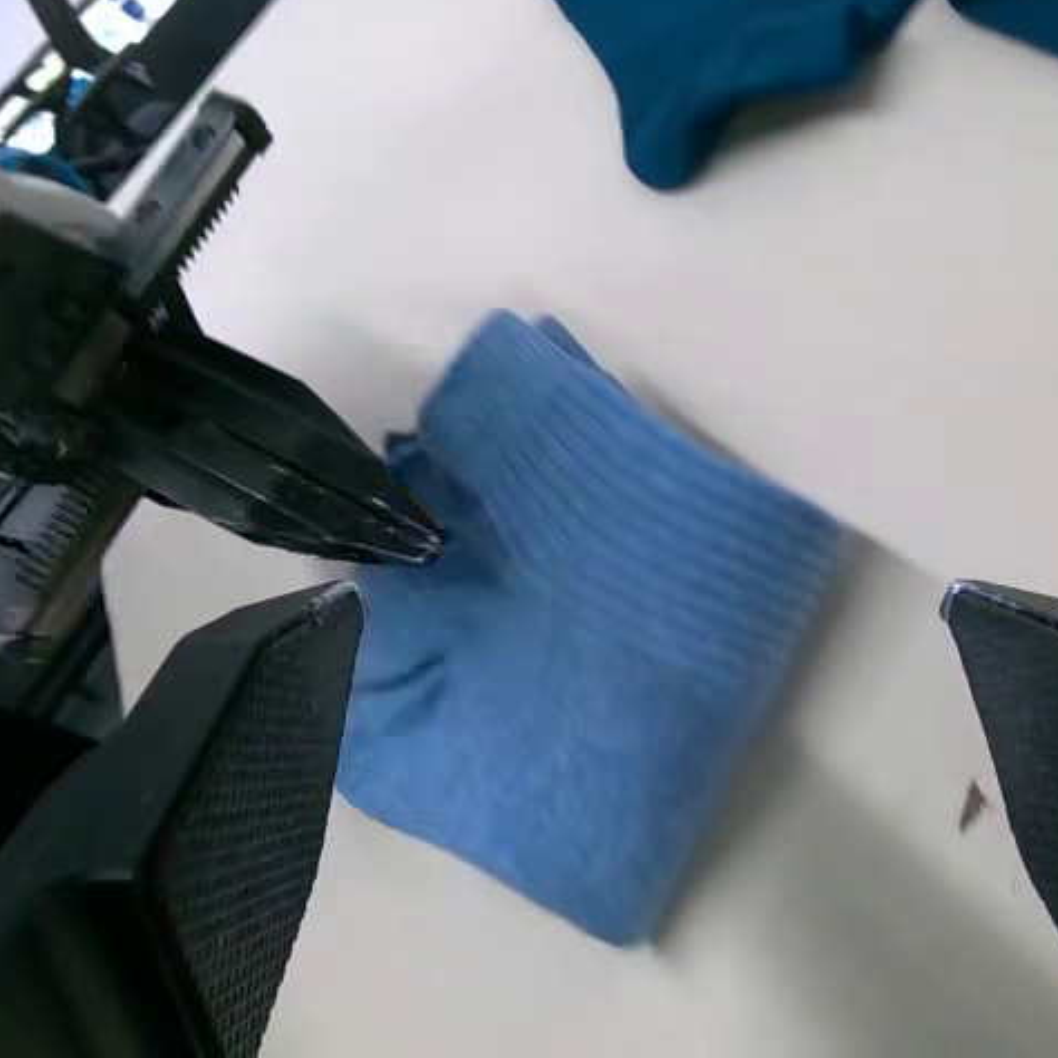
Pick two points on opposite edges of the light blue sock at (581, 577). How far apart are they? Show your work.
Real size ~ 8.8 cm
Edge pixels: (443, 844), (662, 422)
Size in pixels = sqrt((662 - 443)**2 + (844 - 422)**2) = 475 px
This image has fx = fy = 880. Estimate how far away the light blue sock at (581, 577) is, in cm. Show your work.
Distance from the camera = focal length * real size / size in pixels = 880 * 8.8 / 475 = 16.3 cm
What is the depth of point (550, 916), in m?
0.154
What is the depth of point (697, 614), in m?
0.150
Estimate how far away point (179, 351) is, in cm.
16.7
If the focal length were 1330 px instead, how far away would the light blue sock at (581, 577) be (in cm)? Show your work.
Distance from the camera = focal length * real size / size in pixels = 1330 * 8.8 / 475 = 24.6 cm
